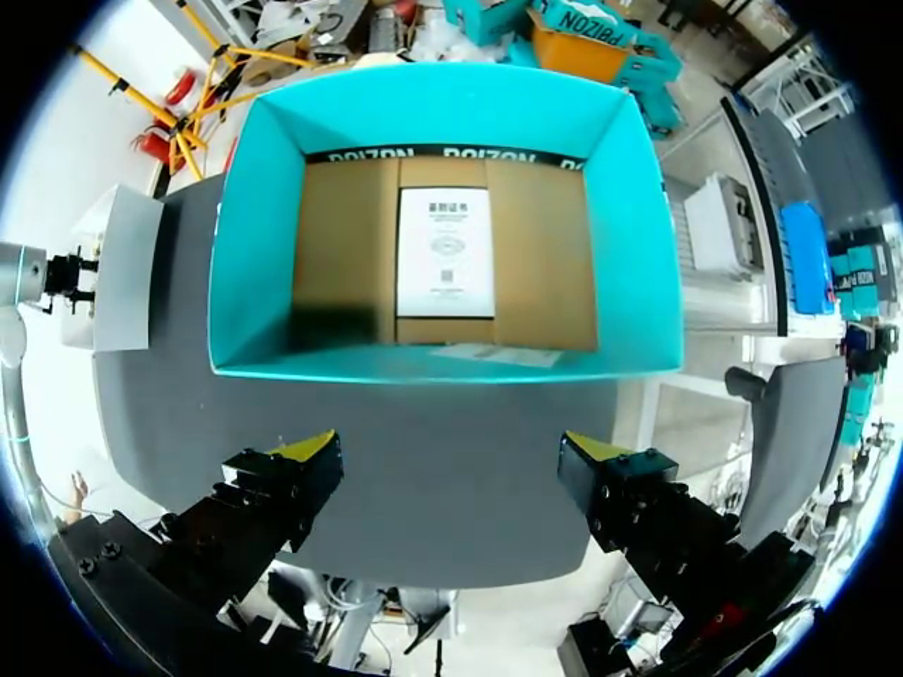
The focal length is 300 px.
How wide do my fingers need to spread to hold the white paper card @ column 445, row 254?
Best guess: 11.1 cm.

